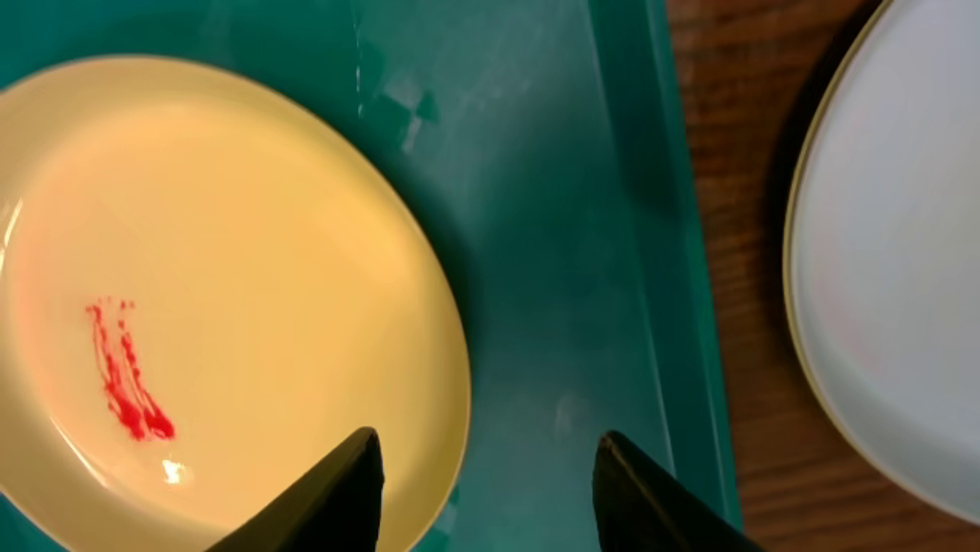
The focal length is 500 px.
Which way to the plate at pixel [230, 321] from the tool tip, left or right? left
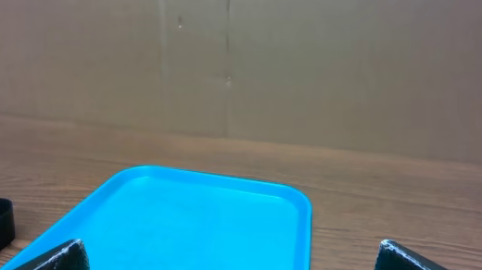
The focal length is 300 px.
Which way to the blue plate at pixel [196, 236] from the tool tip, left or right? left
